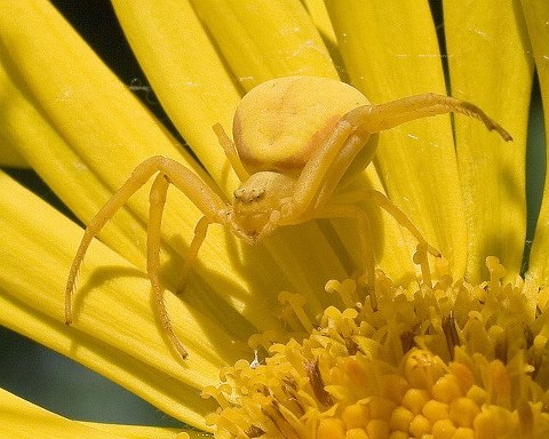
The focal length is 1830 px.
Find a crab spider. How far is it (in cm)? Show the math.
Position in the image: (281, 169)
Edges: (72, 265), (453, 97)
Apparent size = sqrt((453 - 72)**2 + (265 - 97)**2) = 416 px
Physical size ~ 1.8 cm
Distance = focal length * physical size / apparent size = 1830 * 1.8 / 416 = 7.9 cm
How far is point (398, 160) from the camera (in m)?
0.086
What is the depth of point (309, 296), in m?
0.085
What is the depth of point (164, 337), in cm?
8.3
